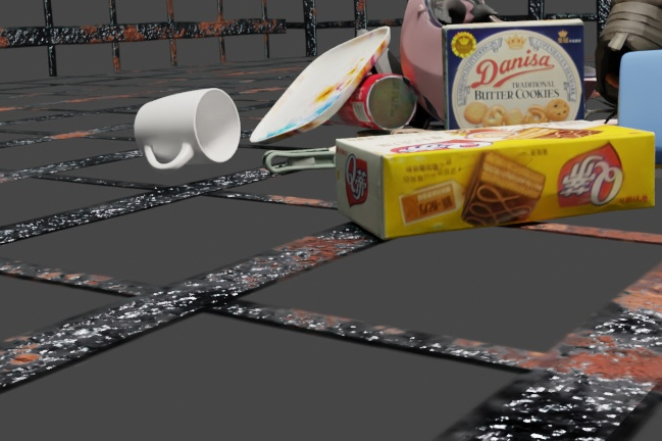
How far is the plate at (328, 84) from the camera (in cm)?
117.2
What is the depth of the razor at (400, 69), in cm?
123.6
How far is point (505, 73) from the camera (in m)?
0.954
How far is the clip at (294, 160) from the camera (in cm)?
96.1
